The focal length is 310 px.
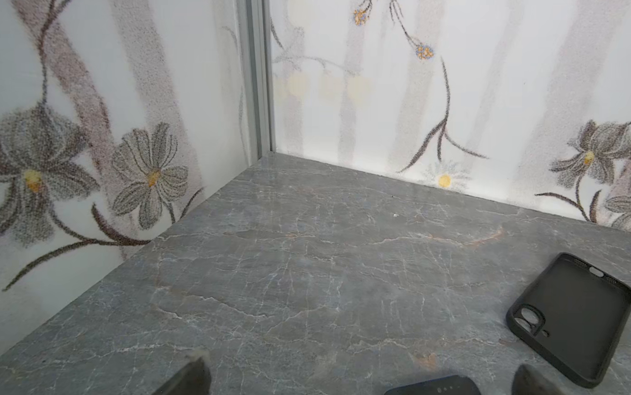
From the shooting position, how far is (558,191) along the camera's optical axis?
0.41 meters

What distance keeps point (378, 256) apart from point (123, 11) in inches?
12.92

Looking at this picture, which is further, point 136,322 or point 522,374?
point 136,322

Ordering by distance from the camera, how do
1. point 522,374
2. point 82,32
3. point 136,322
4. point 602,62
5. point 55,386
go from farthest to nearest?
point 602,62
point 82,32
point 136,322
point 55,386
point 522,374

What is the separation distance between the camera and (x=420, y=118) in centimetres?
44.9

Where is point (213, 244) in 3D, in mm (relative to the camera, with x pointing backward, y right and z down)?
(-332, -101, 46)

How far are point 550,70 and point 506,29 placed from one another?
0.254 feet

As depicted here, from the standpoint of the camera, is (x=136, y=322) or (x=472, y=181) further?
(x=472, y=181)

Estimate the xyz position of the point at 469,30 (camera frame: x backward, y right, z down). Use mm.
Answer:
(-379, 205, -206)

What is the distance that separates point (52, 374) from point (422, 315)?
26.5cm

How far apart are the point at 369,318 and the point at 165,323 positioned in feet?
0.53

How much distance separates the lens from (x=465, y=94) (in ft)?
1.35

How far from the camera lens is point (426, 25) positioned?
39.6 centimetres

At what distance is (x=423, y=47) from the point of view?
0.41 metres

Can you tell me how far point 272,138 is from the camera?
0.55m

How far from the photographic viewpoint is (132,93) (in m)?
0.34

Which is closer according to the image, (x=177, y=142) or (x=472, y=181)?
(x=177, y=142)

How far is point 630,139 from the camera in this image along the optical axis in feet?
1.16

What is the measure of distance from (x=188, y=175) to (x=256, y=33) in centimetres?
21.7

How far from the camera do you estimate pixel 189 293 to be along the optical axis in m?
0.28

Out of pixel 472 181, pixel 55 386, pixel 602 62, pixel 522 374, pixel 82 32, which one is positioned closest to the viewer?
pixel 522 374

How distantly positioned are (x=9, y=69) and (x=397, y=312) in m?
0.34

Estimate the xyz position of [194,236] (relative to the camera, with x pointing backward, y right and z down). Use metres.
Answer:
(-0.342, -0.123, 0.039)
